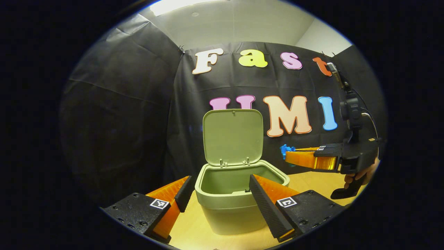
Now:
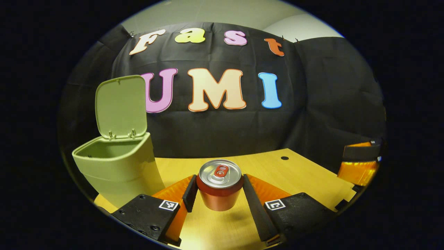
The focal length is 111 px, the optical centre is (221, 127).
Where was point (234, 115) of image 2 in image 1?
[302, 138]
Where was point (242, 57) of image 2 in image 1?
[303, 82]
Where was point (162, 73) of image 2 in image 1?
[239, 99]
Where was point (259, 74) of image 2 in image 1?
[319, 99]
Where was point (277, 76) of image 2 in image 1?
[332, 98]
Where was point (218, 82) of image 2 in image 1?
[289, 109]
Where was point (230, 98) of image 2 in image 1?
[299, 124]
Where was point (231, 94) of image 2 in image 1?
[300, 120]
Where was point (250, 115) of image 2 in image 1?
[314, 138]
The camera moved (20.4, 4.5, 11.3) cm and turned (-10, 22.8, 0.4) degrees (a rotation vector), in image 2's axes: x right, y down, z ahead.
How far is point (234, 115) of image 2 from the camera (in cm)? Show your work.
Same point in image 1: (302, 138)
Lens distortion: too large to triangulate
Estimated depth: about 67.1 cm
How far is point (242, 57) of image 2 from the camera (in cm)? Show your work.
Same point in image 1: (303, 82)
Lens distortion: too large to triangulate
Estimated depth: about 60.6 cm
